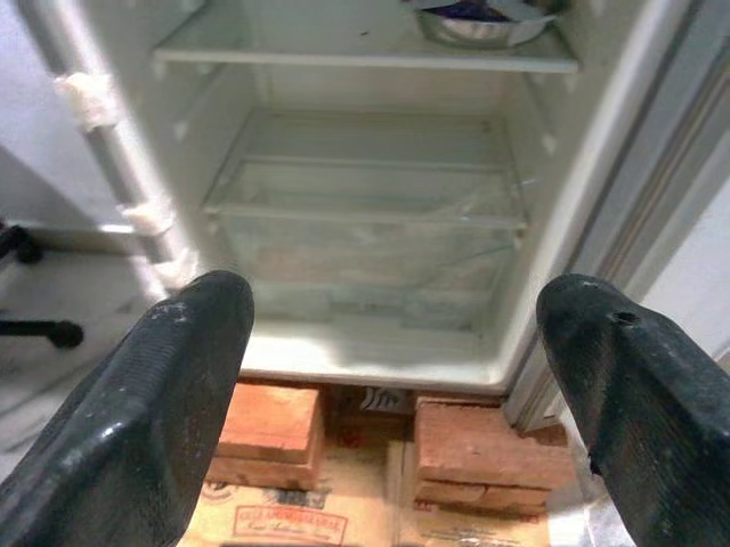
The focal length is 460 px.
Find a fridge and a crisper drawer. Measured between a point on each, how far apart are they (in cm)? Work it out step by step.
Fridge: pixel (234, 154), depth ≈ 61.4 cm
Crisper drawer: pixel (429, 276), depth ≈ 61.6 cm
Difference across the image ≈ 30.9 cm
Depth difference = 61.6 − 61.4 = 0.2 cm
Total distance = √(difference across the image² + depth difference²) = √(30.9² + 0.2²) = 30.9 cm
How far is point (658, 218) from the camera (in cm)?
34.4
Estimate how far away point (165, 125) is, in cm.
44.3
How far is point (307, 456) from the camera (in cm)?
64.9
